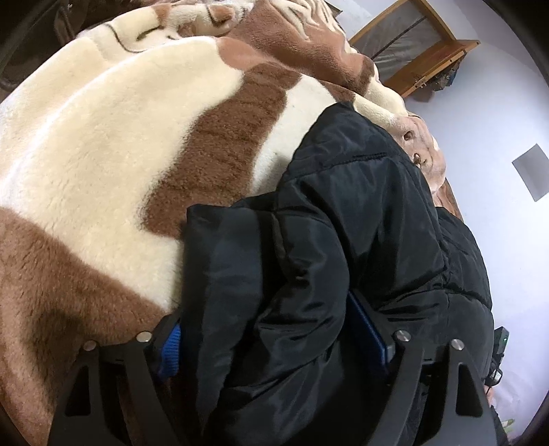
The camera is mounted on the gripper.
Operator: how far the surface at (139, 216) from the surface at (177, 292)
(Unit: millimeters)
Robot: about 44 millimeters
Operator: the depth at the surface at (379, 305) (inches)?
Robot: about 4.1 inches
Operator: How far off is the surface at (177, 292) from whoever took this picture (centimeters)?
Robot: about 9.3 centimeters
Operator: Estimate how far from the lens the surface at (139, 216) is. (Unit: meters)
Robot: about 0.095 meters
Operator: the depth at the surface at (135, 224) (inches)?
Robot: about 3.6 inches
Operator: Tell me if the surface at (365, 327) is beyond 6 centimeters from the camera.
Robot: yes
